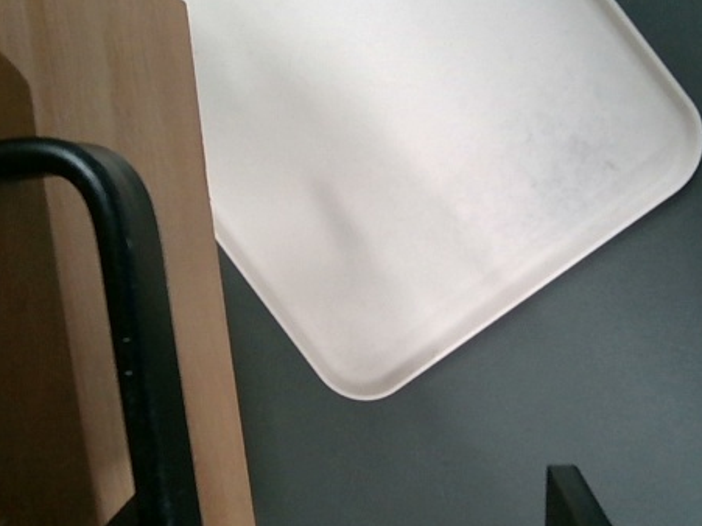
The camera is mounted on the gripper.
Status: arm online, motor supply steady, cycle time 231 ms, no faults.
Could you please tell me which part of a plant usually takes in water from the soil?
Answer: The roots.
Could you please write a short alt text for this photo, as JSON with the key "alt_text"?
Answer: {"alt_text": "A pale tray with rounded corners on a dark grey surface, beside a wooden panel with a black handle."}
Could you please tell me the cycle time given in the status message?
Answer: The cycle time is 231 ms.
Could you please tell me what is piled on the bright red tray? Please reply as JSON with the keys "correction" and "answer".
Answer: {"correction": "The tray is not bright red; it is a pale, whitish colour.", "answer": "Nothing is piled on the part of the tray that can be seen."}
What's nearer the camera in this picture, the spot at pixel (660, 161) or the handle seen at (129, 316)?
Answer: Looking at the spot at pixel (660, 161) and the handle seen at (129, 316), what sits nearer the lens is the handle seen at (129, 316).
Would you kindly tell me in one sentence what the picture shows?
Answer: The picture shows a whitish tray lying on a dark surface, partly hidden by a light brown wooden piece with a curved black bar in front of it.
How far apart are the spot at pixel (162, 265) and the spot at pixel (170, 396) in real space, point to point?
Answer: The straight-line distance between the spot at pixel (162, 265) and the spot at pixel (170, 396) is 0.025m.
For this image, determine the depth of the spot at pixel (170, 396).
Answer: The camera is separated from the spot at pixel (170, 396) by 0.117m.
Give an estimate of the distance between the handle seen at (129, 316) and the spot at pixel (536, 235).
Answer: The direct distance between the handle seen at (129, 316) and the spot at pixel (536, 235) works out to 0.282m.
